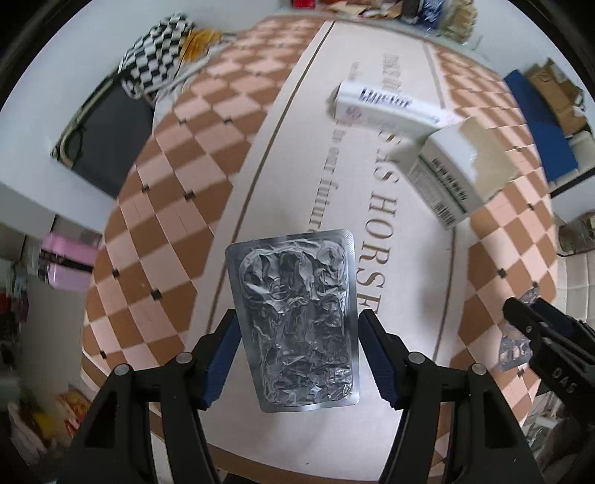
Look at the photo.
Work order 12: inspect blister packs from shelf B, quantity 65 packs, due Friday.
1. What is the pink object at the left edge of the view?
It looks like a pink suitcase with a dark strap or band.
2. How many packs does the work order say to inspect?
65 packs
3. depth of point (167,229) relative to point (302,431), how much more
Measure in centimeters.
Roughly 7.1 centimeters.
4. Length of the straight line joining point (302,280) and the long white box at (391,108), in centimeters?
My estimate is 23.9 centimeters.
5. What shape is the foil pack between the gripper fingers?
Rectangular with rounded corners
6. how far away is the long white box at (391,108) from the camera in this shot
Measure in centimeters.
About 21.8 centimeters from the camera.
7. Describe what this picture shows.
A black gripper is at a silver foil blister pack above a table with a brown and cream checked pattern, with small cartons lying farther back.
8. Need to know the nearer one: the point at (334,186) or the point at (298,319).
Pretty sure it's the point at (298,319).
